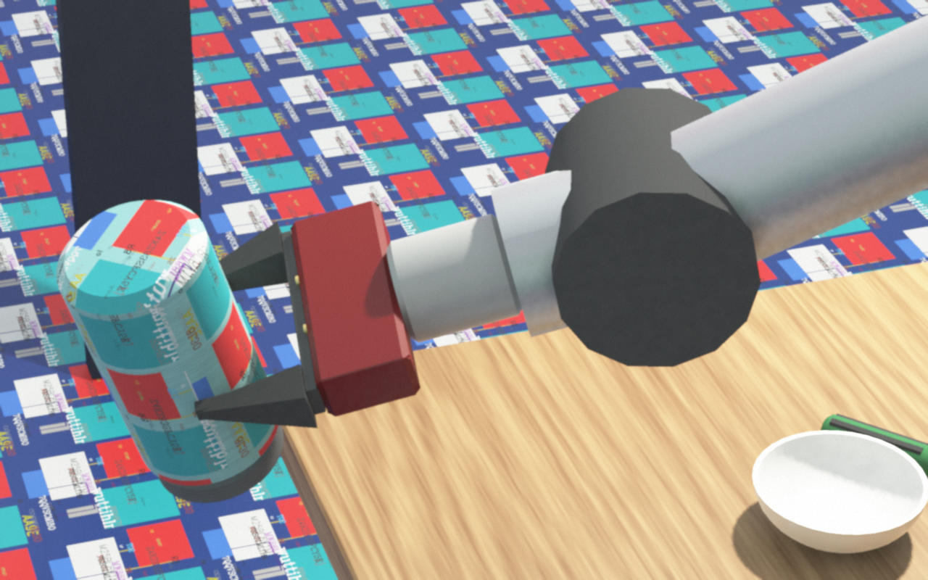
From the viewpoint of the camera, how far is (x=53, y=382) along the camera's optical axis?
2.859m

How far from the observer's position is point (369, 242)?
1.219 metres

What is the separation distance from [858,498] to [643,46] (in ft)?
7.224

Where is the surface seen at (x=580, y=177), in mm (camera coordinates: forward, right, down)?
(1177, 56, -53)

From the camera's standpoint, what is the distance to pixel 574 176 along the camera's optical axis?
1.184m

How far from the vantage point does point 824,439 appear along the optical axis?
4.885ft

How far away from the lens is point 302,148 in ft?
10.981

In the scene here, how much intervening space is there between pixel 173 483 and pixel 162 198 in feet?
5.081

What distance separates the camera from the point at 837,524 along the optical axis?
145.7cm

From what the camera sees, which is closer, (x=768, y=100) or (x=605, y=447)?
(x=768, y=100)

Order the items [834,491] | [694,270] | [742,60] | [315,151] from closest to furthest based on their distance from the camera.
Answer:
1. [694,270]
2. [834,491]
3. [315,151]
4. [742,60]

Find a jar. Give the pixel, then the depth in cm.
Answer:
(168,345), 115.8 cm

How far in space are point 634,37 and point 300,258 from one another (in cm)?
247.9

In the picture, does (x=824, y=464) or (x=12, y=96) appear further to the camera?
(x=12, y=96)

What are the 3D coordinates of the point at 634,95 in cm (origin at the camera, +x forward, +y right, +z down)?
(121.7, 8.4, -9.6)

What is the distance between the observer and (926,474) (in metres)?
1.494

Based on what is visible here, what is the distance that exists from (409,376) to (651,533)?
332 mm

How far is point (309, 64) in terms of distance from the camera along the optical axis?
3.566m
